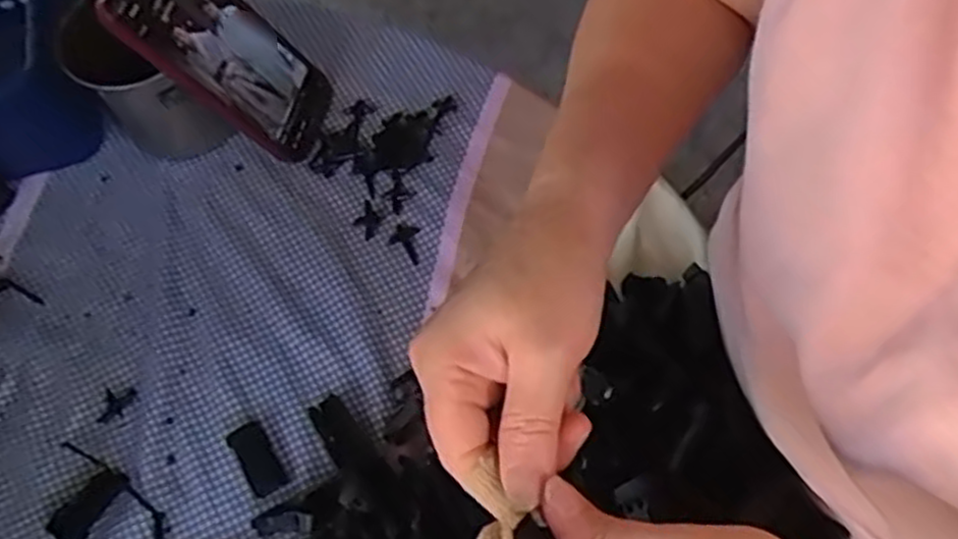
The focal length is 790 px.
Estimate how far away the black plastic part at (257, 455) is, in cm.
48.6
